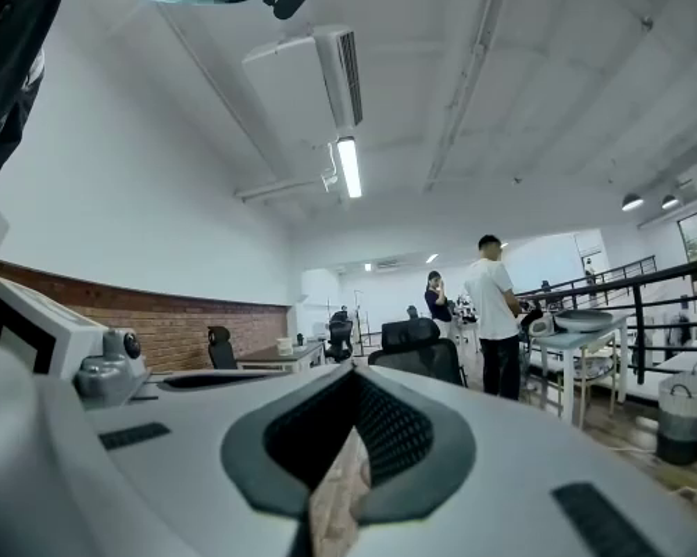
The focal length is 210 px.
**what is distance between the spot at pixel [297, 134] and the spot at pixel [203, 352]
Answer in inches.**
Best guess: 85.2 in.

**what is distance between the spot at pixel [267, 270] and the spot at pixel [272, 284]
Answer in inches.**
Best guess: 9.5 in.

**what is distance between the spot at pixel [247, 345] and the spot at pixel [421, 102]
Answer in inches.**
Best guess: 142.7 in.

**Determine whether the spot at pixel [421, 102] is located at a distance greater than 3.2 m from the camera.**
no

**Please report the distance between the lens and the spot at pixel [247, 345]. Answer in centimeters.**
Roughly 245.5 cm.

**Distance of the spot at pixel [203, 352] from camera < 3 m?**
yes

